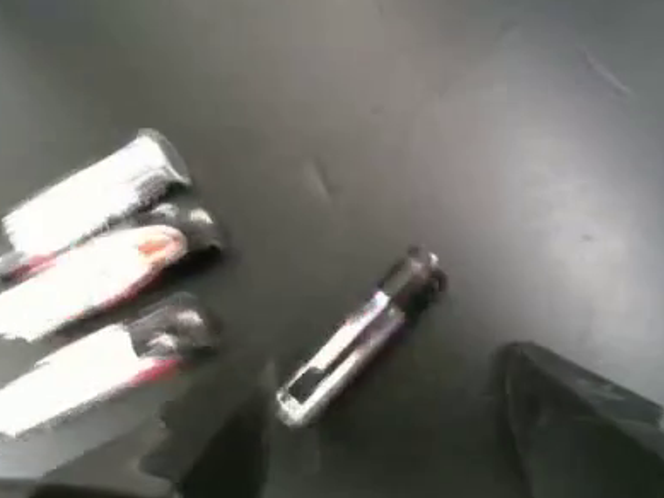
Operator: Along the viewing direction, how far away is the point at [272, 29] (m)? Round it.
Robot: 0.13 m
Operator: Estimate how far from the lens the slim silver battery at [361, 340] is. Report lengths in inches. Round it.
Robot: 5 in
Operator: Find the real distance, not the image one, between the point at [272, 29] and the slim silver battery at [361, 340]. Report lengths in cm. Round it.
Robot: 8 cm
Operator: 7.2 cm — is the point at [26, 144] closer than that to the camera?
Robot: no
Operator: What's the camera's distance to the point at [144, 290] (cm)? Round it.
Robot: 13 cm
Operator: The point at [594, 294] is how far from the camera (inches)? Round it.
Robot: 4 in
